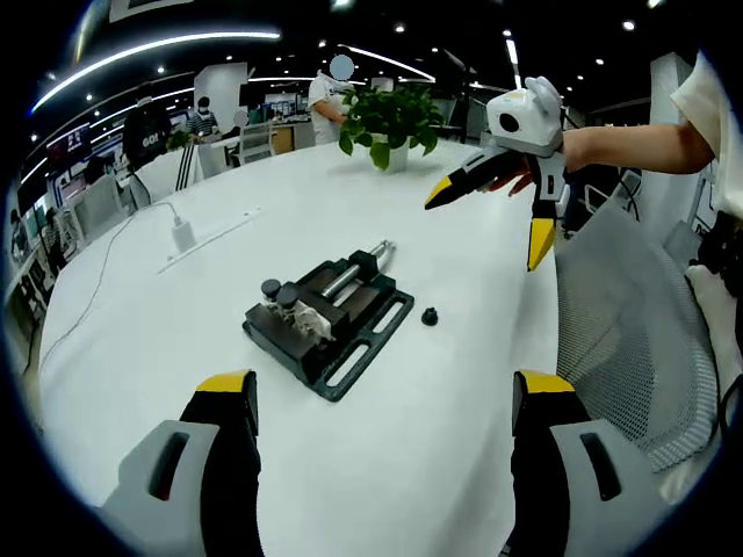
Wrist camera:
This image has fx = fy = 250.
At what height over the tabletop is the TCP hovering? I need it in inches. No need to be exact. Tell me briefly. The tips are 3in up.
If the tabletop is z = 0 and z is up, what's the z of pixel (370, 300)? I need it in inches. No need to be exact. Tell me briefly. It's 1in up.
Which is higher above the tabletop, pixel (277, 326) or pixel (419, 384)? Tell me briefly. It's pixel (277, 326).
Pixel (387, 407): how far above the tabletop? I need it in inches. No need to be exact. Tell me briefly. Its height is 0in.
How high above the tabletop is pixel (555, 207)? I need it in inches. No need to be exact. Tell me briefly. It's 6in up.
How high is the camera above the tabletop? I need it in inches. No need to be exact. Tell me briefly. It's 8in up.
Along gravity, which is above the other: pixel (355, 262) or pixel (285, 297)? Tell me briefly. Pixel (285, 297) is higher.
